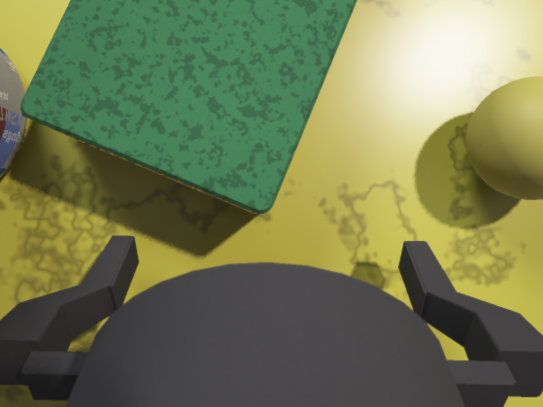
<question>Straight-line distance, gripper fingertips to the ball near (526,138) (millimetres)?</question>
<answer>Approximately 83 mm</answer>
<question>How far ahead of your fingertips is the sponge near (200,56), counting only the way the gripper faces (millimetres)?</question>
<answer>Approximately 12 mm</answer>
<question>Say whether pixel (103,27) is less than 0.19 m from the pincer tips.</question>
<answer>Yes</answer>
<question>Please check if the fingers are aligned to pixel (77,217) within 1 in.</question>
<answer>No</answer>
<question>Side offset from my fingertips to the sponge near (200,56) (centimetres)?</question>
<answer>Left 1.9 cm</answer>
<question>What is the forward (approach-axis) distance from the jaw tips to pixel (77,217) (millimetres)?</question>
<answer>Approximately 14 mm</answer>
